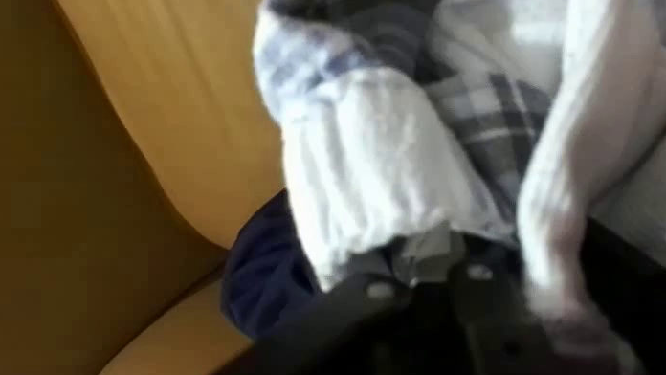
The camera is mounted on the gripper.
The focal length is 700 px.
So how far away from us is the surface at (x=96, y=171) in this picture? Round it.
About 29 inches.
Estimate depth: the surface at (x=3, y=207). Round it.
27 inches, roughly.
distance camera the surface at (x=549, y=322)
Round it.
Around 5 inches.
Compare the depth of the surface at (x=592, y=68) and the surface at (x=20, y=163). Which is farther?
The surface at (x=20, y=163) is the more distant one.
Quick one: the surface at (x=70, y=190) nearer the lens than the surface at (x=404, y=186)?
No.
